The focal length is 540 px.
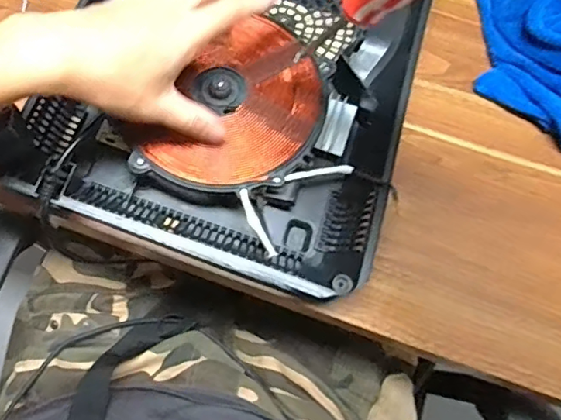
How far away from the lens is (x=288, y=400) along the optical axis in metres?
0.544

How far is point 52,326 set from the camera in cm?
54.8

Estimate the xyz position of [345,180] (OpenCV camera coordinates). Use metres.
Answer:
(0.048, -0.024, 0.439)

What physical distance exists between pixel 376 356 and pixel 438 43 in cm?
30.3

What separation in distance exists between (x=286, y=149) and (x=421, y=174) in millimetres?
133

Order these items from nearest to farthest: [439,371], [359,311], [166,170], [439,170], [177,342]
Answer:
[166,170] → [359,311] → [439,170] → [177,342] → [439,371]

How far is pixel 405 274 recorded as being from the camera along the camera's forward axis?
1.476 feet

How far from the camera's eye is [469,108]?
1.638 feet

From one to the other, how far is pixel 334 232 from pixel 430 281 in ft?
0.285

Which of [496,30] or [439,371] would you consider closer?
[496,30]

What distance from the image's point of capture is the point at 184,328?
0.554m

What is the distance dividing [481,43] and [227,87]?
0.254 metres

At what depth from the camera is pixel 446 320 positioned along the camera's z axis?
0.445 meters

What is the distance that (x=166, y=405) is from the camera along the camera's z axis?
0.480 metres

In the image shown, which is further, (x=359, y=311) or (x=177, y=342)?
(x=177, y=342)

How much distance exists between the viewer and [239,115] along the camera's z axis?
1.327 ft

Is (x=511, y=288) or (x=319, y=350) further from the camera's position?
(x=319, y=350)

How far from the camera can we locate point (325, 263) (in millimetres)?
415

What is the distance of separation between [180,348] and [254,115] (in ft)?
0.856

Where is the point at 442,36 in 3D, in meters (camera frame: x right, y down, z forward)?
(0.143, -0.160, 0.525)

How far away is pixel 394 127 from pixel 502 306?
0.523ft

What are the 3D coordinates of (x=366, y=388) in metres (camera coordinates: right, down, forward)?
(0.076, 0.168, 0.556)

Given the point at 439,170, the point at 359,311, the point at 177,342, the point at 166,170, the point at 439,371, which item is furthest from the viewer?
the point at 439,371
